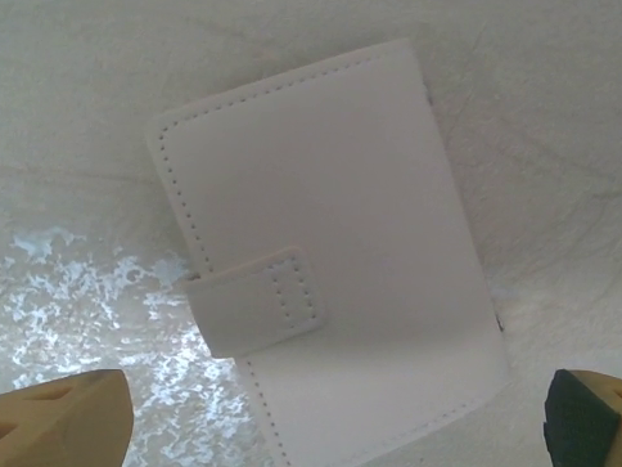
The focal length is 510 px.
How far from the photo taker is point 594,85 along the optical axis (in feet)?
0.51

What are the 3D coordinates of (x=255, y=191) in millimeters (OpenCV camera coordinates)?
(-14, -11, 128)

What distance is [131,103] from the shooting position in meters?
0.15

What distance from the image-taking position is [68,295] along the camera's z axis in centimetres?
15.4

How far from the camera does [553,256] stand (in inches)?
6.43

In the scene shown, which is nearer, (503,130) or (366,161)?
(366,161)

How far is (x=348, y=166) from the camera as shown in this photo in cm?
13.2

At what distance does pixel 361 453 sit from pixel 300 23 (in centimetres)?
12.3

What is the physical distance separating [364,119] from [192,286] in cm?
6.2

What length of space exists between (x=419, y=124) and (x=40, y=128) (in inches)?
4.20

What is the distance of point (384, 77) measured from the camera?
13.1 centimetres

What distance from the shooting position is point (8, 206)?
148 millimetres

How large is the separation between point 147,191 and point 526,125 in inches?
4.65

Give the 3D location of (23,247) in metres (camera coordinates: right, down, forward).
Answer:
(-0.083, 0.004, 0.150)

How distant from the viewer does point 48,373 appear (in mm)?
157

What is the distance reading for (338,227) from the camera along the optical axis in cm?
13.3

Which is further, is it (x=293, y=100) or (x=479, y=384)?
(x=479, y=384)

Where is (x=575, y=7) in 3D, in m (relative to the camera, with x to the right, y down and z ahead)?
(0.082, -0.070, 0.150)

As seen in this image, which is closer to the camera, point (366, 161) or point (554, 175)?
point (366, 161)

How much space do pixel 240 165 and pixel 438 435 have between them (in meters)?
0.11

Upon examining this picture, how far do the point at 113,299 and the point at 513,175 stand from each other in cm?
12.9
